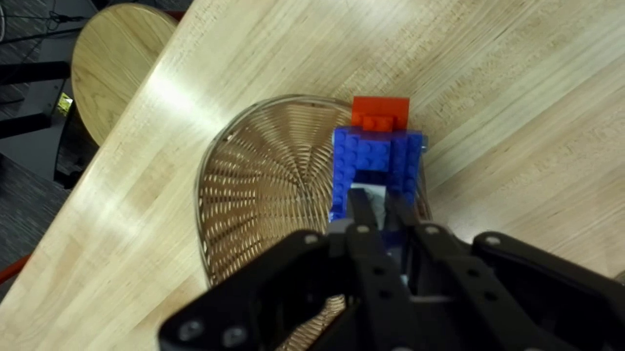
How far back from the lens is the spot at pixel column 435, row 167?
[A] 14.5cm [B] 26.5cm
B
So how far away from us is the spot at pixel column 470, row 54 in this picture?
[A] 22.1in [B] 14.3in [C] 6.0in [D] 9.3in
D
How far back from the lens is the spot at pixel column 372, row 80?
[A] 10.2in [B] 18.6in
A
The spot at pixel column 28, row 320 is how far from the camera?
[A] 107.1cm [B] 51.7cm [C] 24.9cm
B
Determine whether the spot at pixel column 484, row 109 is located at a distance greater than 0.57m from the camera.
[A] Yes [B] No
B
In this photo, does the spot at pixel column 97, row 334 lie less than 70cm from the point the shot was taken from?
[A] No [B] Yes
B
